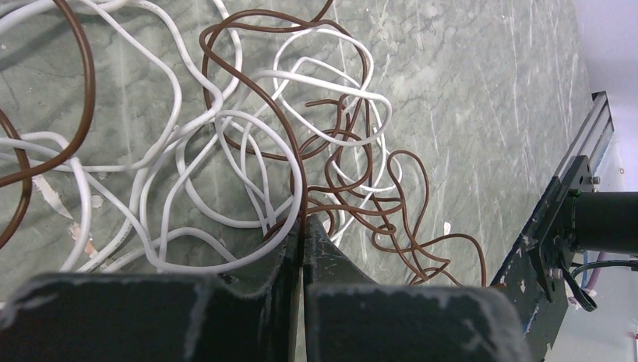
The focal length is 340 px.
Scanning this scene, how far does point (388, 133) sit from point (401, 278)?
3.38 inches

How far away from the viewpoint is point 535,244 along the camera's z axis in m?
0.309

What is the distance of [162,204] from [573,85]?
1.677 ft

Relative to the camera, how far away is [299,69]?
6.23 inches

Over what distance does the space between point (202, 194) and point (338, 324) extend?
10.6 centimetres

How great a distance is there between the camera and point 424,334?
3.1 cm

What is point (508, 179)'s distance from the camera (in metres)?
0.294

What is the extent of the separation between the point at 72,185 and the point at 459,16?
0.269 m

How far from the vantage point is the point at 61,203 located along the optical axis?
10.0 cm

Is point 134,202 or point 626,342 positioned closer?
point 134,202

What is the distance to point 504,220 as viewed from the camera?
286 mm

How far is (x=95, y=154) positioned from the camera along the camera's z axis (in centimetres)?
10.6

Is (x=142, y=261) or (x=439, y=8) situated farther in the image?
(x=439, y=8)

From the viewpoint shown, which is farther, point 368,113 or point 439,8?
point 439,8

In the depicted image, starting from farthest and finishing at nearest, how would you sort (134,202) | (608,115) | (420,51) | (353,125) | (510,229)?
(608,115) → (510,229) → (420,51) → (353,125) → (134,202)

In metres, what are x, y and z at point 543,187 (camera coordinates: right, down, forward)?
(0.232, 0.007, 0.346)

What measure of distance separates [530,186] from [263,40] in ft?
0.979

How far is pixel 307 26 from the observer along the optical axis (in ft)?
0.518

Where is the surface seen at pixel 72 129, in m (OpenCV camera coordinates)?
(-0.076, -0.016, 0.103)

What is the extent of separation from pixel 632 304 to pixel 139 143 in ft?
2.607

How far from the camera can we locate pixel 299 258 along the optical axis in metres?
0.101

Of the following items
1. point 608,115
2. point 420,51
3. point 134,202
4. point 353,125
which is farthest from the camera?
point 608,115

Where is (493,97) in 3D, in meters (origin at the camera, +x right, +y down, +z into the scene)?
(0.148, -0.071, 0.284)
